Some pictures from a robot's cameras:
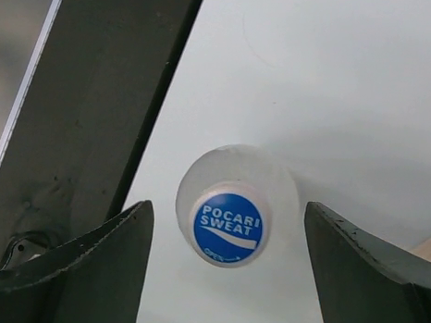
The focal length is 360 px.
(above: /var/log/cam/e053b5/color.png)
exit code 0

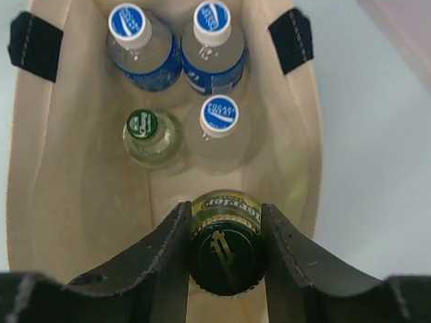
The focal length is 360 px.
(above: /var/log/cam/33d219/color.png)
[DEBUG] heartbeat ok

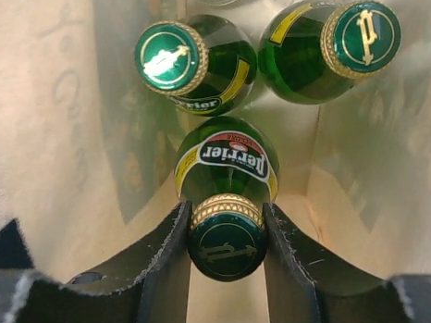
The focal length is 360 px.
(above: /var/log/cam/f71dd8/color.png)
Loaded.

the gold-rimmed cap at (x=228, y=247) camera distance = 12.1 cm
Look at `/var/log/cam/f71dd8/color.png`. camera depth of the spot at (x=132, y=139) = 24.2 cm
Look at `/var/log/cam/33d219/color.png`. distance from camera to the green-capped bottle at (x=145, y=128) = 31.6 cm
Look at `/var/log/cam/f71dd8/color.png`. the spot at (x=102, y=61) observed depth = 20.4 cm
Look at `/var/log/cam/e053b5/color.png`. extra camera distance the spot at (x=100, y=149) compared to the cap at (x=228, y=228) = 22.2 cm
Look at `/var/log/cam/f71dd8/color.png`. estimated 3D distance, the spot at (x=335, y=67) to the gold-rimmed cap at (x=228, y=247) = 8.1 cm
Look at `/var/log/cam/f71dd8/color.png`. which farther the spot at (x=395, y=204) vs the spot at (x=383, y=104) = The spot at (x=383, y=104)
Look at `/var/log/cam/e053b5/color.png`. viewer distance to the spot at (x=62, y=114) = 35.2 cm
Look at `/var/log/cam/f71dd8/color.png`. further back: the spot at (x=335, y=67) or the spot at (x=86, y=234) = The spot at (x=86, y=234)
